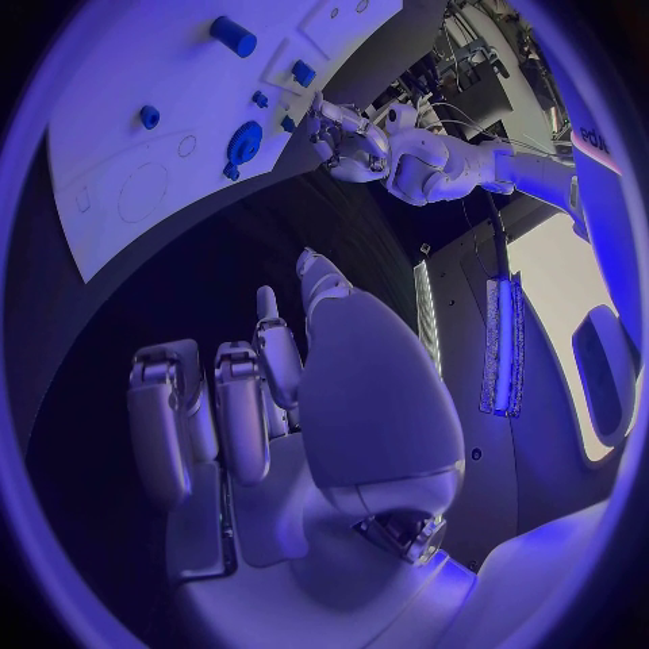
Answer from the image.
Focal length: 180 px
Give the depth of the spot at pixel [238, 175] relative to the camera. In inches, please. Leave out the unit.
9.4
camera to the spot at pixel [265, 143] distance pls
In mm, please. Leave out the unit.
261
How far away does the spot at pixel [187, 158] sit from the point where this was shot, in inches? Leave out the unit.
5.7
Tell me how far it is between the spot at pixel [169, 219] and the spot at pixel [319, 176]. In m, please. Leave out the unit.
1.463
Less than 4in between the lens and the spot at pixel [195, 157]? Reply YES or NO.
NO.
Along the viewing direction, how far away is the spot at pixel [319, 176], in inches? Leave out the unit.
53.0
